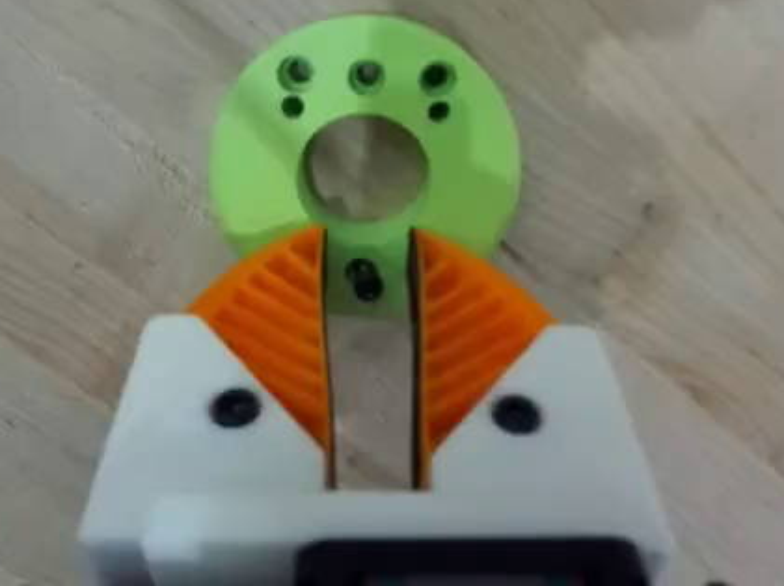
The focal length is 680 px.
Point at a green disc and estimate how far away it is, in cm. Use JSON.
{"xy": [306, 86], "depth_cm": 20.0}
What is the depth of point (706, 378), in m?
0.233
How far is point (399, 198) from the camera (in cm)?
21.0
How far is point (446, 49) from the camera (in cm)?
19.7
